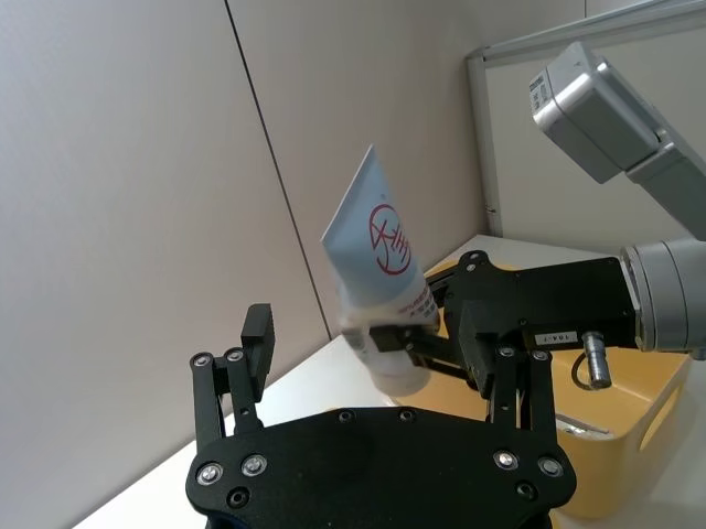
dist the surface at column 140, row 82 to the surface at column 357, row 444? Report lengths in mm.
approx. 445 millimeters
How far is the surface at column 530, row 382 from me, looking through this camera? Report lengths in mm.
approx. 147 millimeters
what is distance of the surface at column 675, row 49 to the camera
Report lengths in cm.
approx. 55.5 centimeters
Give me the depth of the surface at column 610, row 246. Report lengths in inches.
approx. 29.1 inches
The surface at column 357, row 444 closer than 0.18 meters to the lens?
yes
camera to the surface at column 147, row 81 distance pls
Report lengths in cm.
approx. 43.6 centimeters
